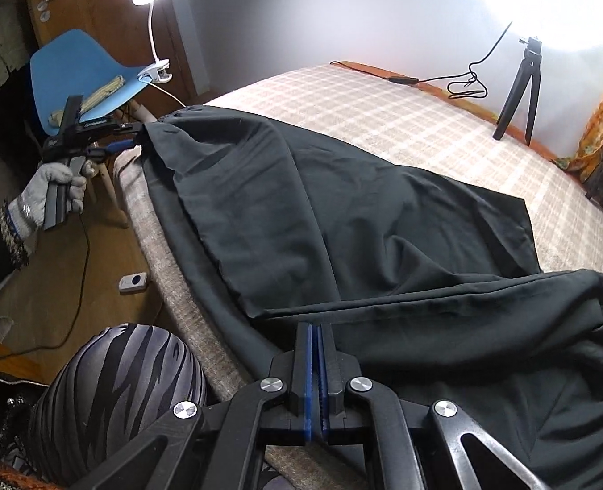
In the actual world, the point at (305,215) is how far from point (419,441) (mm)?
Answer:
approx 217 mm
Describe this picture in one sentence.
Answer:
A large dark grey cloth lies partly folded on a checked, cream-coloured surface, with a gloved hand holding a black gripper at its far left corner and another gripper in the foreground.
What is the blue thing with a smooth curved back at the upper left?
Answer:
A chair
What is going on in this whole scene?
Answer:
Someone wearing a light glove is using a hand-held black gripper at the corner of a big dark cloth spread over a padded-looking surface with a checked cover. A second black gripper reaches in from the bottom of the view. Around them are a blue chair, a bright light on a black tripod and a wall behind.
